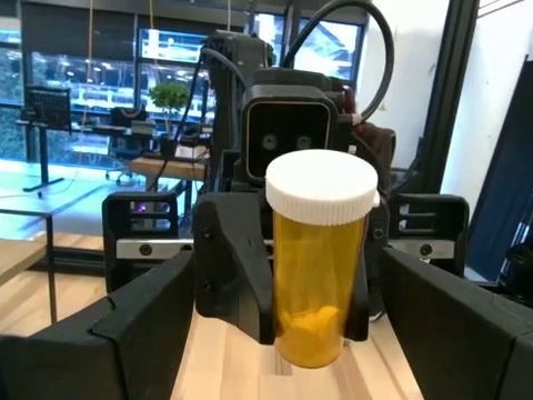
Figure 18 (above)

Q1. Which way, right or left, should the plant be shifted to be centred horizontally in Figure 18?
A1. right

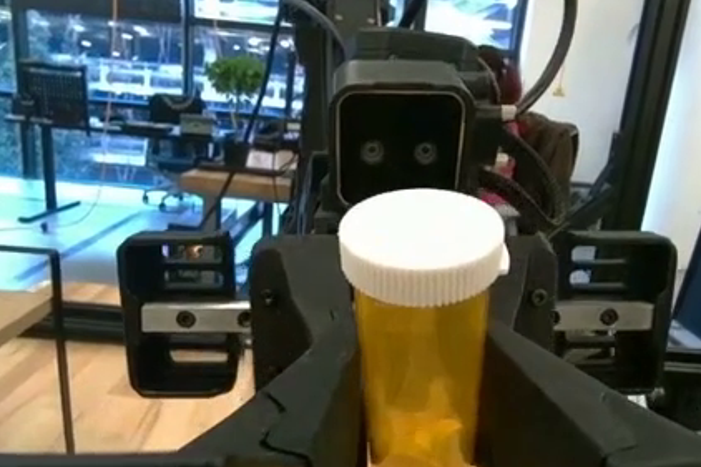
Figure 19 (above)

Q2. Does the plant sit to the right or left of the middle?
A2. left

